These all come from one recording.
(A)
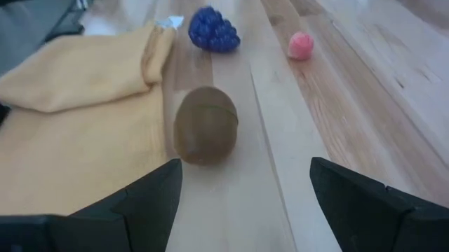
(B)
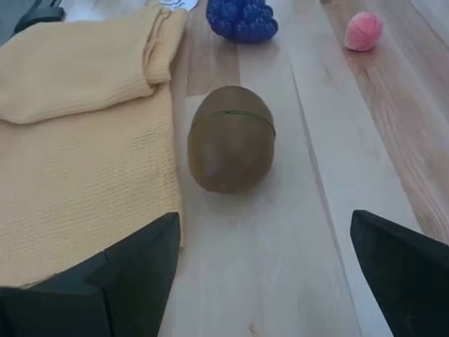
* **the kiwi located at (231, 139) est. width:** 4.9 centimeters.
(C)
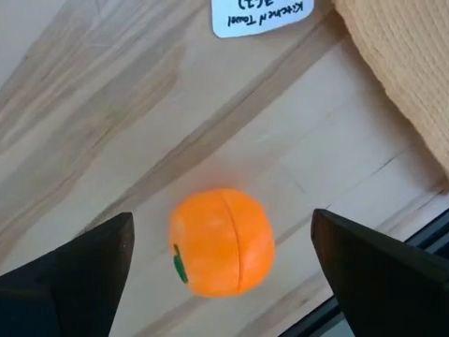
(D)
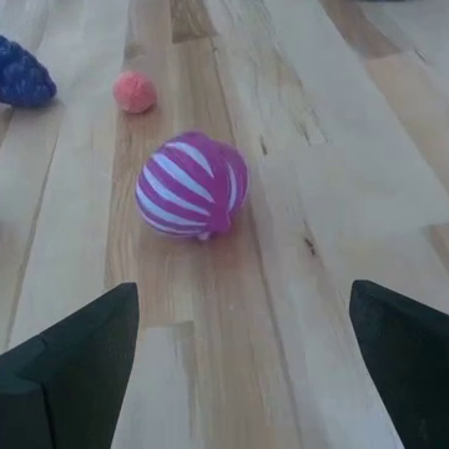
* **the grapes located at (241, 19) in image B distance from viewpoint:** 25.3 centimeters.
